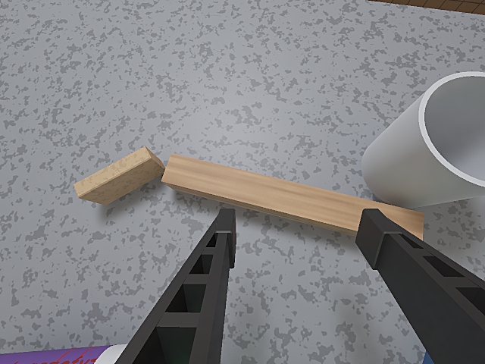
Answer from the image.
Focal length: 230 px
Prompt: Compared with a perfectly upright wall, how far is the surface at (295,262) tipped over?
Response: 90 degrees.

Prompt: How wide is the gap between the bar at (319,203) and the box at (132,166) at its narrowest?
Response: 1 cm.

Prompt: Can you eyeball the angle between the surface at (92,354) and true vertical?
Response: 12 degrees.

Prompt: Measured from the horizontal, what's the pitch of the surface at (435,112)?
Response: 88 degrees.

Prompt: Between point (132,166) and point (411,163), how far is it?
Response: 17 cm.

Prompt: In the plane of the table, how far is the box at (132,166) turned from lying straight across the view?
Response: 31 degrees.

